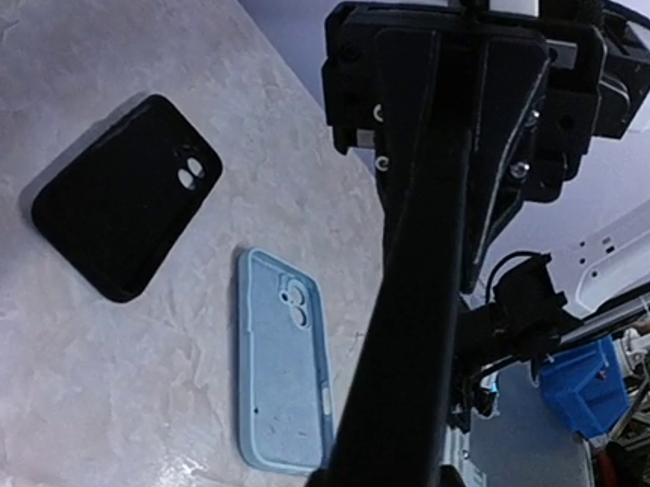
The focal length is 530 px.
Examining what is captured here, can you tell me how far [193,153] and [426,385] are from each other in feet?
1.10

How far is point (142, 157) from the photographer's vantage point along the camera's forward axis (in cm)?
32.2

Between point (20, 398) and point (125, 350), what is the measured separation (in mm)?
67

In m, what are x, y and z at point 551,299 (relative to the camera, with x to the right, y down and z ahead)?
(0.222, 0.057, 0.492)

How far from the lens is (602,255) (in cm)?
46.2

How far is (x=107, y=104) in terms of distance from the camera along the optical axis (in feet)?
1.05

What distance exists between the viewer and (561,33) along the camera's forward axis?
16.3 cm

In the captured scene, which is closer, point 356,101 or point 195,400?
point 356,101

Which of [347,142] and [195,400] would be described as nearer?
[347,142]

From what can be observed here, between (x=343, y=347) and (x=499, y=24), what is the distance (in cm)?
30.6

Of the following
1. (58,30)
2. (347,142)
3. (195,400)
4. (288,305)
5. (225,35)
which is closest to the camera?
(347,142)

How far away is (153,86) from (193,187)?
3.39 inches

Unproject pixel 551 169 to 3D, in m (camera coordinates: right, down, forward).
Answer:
(0.083, -0.027, 0.183)

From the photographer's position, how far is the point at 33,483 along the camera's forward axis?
18.8 centimetres

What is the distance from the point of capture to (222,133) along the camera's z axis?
0.41m

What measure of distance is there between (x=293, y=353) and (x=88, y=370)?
0.16 m

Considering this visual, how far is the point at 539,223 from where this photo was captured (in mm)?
714

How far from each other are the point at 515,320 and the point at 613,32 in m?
0.32

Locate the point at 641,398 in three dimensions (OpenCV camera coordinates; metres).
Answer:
(2.371, 1.209, 3.428)

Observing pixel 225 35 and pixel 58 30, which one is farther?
pixel 225 35

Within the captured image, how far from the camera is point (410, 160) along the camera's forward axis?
0.14m

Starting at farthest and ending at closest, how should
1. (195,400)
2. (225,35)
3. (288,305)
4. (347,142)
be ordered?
(225,35)
(288,305)
(195,400)
(347,142)

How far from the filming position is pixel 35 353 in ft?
0.71
